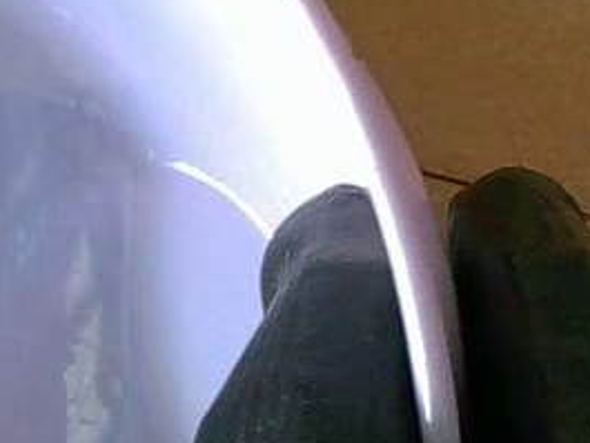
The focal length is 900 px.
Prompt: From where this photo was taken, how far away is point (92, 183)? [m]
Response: 0.138 m

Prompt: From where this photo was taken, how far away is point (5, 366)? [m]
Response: 0.148 m

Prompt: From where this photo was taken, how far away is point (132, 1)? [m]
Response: 0.113 m

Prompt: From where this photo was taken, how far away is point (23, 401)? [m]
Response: 0.146 m

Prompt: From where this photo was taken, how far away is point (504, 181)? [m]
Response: 0.083 m

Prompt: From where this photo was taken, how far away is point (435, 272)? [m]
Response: 0.068 m

